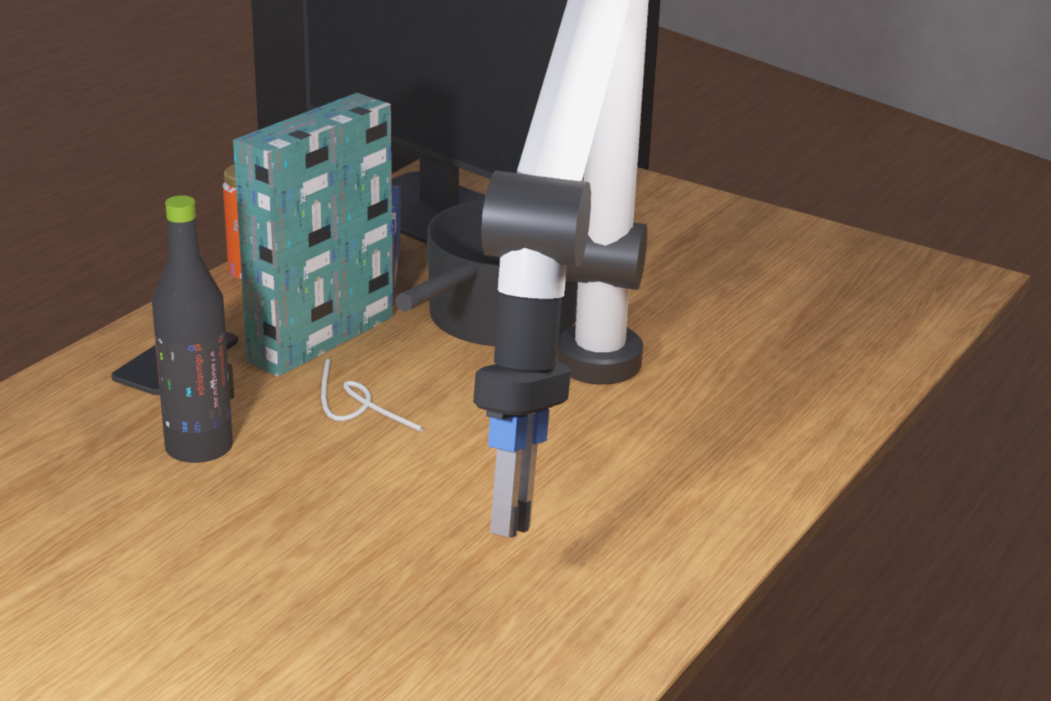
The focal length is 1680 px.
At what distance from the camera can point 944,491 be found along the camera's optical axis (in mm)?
3318

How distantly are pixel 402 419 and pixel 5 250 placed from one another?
245.8cm

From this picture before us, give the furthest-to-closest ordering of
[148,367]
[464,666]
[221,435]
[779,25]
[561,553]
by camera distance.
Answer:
[779,25]
[148,367]
[221,435]
[561,553]
[464,666]

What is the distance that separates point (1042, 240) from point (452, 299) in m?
2.657

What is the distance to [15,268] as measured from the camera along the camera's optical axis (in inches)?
158.84

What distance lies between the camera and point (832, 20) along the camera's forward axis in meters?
5.210

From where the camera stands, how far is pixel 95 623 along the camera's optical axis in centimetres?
162.4

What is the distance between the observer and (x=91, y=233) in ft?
13.815

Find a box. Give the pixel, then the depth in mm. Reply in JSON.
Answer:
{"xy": [314, 231], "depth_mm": 2003}

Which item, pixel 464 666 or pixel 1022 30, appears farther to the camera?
pixel 1022 30

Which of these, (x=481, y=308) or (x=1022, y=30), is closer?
(x=481, y=308)

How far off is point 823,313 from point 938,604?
987 millimetres

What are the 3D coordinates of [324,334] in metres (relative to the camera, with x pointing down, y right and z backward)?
(-0.020, -0.248, -2.082)

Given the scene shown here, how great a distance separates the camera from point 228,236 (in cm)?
223.1

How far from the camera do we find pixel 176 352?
5.915ft

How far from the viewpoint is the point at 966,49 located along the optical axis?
489.2 centimetres

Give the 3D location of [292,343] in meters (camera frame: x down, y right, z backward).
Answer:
(-0.008, -0.282, -2.039)

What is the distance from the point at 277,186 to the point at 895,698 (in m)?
1.453
